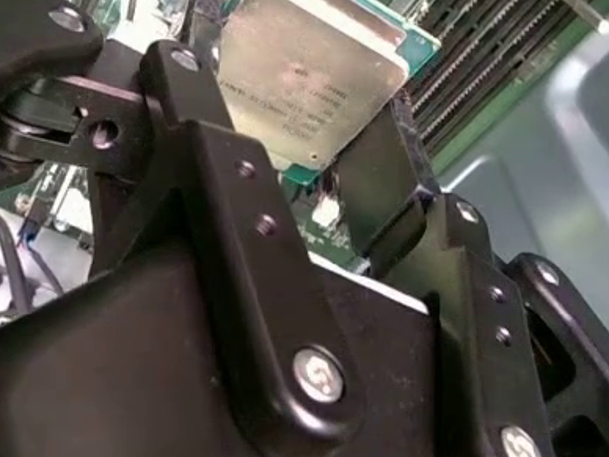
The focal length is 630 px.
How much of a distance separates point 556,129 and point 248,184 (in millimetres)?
140

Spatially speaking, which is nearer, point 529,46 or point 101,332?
point 101,332

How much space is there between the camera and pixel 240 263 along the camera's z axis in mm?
75

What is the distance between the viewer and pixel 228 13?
0.435 ft

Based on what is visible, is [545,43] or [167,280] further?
[545,43]

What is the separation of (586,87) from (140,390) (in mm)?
177

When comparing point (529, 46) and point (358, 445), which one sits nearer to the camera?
point (358, 445)

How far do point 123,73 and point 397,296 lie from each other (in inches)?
2.41

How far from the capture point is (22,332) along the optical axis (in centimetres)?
6.1

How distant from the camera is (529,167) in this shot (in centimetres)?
19.9

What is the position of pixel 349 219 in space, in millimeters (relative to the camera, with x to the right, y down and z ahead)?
(11, -2, 152)

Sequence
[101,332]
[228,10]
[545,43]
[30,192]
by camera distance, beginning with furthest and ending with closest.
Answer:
[30,192] > [545,43] > [228,10] > [101,332]

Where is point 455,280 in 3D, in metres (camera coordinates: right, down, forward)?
(0.024, 0.008, 0.105)

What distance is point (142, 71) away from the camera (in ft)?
0.364

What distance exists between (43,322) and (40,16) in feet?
0.191

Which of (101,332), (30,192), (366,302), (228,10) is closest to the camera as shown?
(101,332)

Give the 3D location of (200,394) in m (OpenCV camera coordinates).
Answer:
(-0.011, 0.018, 0.067)

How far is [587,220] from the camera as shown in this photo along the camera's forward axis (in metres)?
0.172

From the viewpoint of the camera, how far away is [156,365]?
0.218ft

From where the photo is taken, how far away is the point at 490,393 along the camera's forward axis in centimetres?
8.3

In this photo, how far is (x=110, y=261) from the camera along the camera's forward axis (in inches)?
3.90

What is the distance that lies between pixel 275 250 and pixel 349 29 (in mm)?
74
